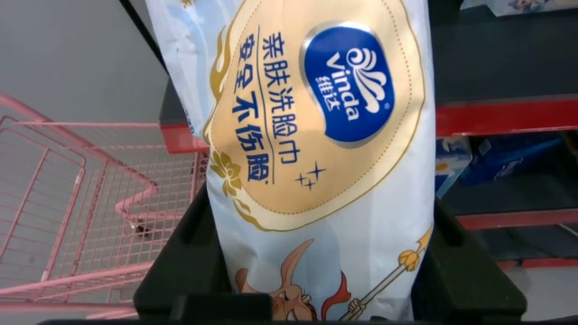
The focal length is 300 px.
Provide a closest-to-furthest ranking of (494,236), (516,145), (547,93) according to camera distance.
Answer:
(547,93) < (516,145) < (494,236)

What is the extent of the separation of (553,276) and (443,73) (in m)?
1.08

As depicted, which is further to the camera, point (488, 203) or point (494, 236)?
point (494, 236)

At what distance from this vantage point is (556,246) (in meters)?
1.02

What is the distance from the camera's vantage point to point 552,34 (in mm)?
391

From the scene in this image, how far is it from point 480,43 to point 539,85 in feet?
0.29

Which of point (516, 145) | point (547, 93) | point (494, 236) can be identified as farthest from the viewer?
point (494, 236)

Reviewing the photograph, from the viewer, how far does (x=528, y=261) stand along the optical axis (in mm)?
1014

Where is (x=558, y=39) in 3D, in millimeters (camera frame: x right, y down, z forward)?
(350, -172, 387)

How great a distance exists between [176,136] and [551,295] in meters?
1.28

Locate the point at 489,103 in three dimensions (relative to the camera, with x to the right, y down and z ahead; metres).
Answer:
(0.237, -0.080, 0.349)

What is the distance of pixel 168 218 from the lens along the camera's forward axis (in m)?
1.11

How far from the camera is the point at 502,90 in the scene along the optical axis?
1.159 feet

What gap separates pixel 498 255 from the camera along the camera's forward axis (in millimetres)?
1014

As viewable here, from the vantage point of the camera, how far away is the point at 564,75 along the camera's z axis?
359 millimetres

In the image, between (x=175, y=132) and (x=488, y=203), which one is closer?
(x=175, y=132)

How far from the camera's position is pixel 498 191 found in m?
0.72

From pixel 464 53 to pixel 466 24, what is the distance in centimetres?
6.0

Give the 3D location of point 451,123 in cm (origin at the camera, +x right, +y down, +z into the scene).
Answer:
(19.6, -5.8, 35.9)

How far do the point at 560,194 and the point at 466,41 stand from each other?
566 millimetres

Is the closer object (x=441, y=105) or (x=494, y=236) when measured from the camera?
(x=441, y=105)

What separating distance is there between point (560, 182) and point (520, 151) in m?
0.22

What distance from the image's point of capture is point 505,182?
73.4cm
